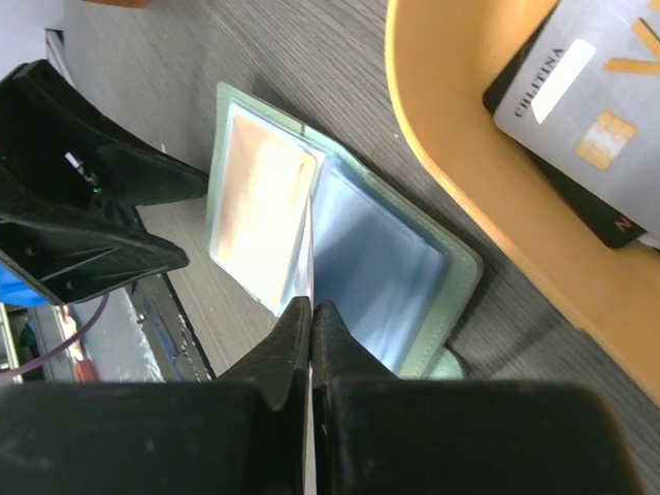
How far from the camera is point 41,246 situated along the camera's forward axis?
0.232 m

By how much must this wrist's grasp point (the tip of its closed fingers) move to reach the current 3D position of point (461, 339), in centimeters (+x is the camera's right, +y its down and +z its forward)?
(5.2, 1.2, 0.7)

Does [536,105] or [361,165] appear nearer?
[536,105]

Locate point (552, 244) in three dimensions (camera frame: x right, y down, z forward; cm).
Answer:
(4.7, -0.1, 9.5)

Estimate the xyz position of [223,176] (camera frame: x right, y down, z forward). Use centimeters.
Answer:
(-5.4, -3.5, 22.3)

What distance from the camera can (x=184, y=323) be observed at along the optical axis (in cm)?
37.6

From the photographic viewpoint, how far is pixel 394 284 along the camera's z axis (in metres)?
0.158

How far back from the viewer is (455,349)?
15.9 cm

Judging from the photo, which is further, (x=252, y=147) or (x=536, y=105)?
(x=252, y=147)

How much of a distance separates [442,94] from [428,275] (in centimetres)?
5.9

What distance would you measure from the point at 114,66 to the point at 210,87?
199 millimetres

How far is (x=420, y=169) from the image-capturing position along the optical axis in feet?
0.517

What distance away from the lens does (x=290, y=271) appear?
21.2 centimetres

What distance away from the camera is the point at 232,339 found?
30.6 cm

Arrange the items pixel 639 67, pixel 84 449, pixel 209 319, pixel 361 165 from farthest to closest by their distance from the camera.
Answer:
pixel 209 319, pixel 361 165, pixel 639 67, pixel 84 449

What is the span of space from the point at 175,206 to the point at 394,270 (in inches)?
9.42

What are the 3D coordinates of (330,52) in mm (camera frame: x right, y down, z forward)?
(0, -80, 183)

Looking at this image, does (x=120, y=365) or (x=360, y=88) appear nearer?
(x=360, y=88)

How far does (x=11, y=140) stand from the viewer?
237mm

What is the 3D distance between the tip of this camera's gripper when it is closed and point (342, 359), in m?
0.059

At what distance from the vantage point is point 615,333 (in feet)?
0.266

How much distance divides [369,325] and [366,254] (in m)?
0.027

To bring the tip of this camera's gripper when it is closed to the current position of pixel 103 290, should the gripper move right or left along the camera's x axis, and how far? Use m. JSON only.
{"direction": "left", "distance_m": 0.122}

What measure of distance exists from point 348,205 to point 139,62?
27.5 cm

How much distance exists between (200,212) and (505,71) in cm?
23.7

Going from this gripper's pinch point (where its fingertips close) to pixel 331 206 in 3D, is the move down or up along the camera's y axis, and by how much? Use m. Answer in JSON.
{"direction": "up", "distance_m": 0.036}

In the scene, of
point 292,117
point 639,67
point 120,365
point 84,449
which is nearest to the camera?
point 84,449
